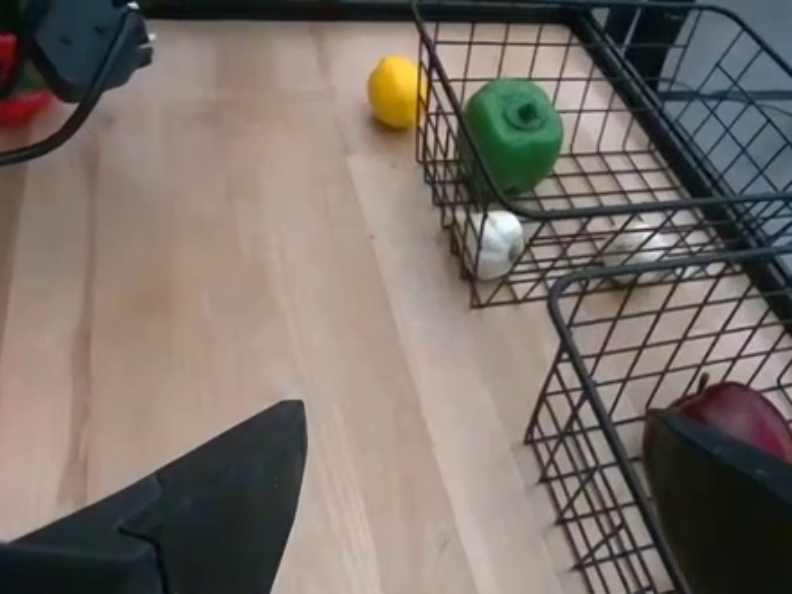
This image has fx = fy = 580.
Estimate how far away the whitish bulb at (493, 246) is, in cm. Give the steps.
True span: about 4.6 cm
Endpoints: (488, 212), (498, 276)
Span in the image = sqrt((498 - 488)^2 + (276 - 212)^2) = 65 px
Distance from the camera = focal length * true span / span in the image = 580 * 4.6 / 65 = 41.0 cm
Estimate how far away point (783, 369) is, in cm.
42.6
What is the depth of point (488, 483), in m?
0.339
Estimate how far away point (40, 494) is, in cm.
29.6
